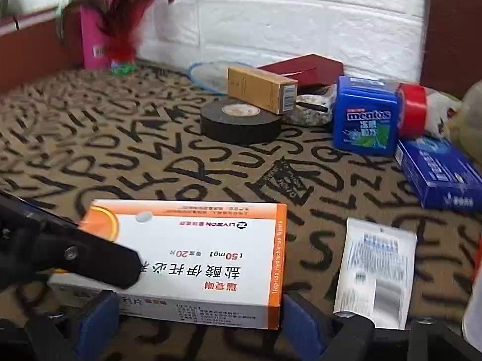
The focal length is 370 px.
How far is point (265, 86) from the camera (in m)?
0.328
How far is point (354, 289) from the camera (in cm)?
15.6
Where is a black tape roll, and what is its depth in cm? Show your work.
Pixel: (227, 120)
Endpoints: (201, 113), (279, 134)
Size in the image = √((279 − 201)² + (134 − 113)²) = 81 px
True size ≈ 7.4 cm
Depth = focal length × true size ÷ size in the image = 370 × 7.4 ÷ 81 = 33.8 cm
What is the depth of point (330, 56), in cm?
39.5
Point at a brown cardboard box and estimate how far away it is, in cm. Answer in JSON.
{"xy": [263, 89], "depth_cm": 33.1}
